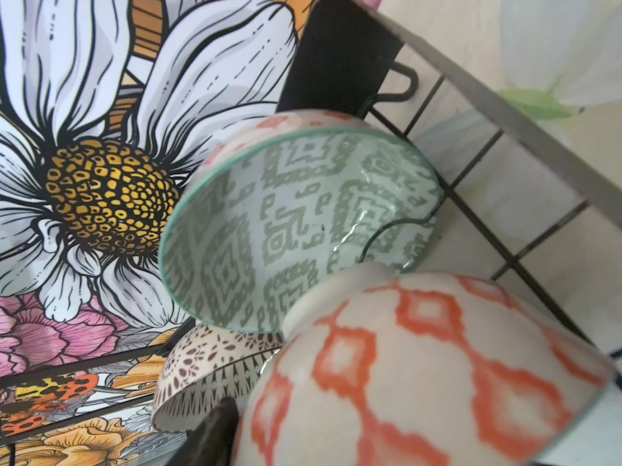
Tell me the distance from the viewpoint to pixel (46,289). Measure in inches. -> 10 inches
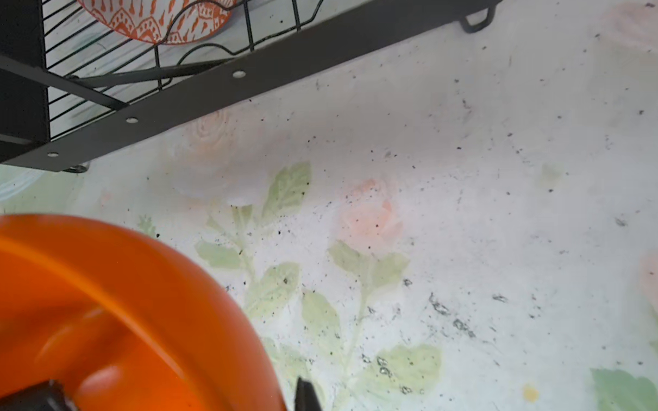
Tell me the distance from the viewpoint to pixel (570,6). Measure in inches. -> 9 inches
